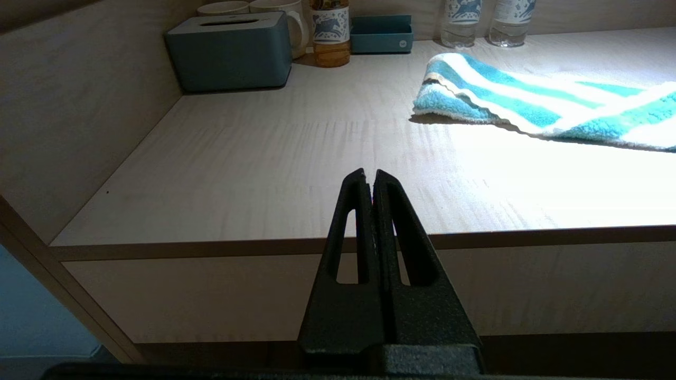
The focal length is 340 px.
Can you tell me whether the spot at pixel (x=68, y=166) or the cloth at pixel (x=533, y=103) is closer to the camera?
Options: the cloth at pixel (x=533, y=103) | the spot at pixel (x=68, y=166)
the spot at pixel (x=68, y=166)

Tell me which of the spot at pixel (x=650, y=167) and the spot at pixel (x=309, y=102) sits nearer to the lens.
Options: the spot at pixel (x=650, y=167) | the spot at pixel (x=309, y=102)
the spot at pixel (x=650, y=167)

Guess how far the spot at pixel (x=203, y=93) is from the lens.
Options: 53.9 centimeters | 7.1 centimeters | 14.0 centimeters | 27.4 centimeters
53.9 centimeters

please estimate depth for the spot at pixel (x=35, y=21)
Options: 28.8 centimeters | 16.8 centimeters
28.8 centimeters

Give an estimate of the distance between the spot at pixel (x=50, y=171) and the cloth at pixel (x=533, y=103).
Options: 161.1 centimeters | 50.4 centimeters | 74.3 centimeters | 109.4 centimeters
50.4 centimeters

